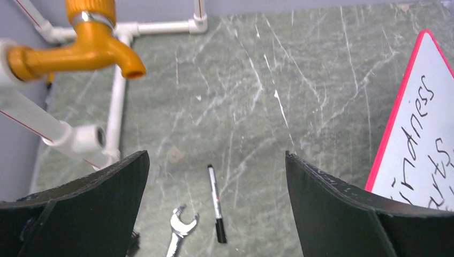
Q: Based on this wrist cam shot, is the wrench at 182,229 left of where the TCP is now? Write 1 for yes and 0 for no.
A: 1
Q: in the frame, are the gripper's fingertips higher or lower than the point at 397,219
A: Higher.
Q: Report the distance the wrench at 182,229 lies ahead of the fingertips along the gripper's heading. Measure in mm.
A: Approximately 35 millimetres.
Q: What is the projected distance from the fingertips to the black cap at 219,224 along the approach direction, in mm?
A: Approximately 45 millimetres.
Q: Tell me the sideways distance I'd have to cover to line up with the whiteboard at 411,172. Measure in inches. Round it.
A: 10 inches to the right.
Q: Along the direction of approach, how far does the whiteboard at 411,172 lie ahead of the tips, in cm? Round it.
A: Approximately 8 centimetres.
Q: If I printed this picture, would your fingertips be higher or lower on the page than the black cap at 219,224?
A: Higher.
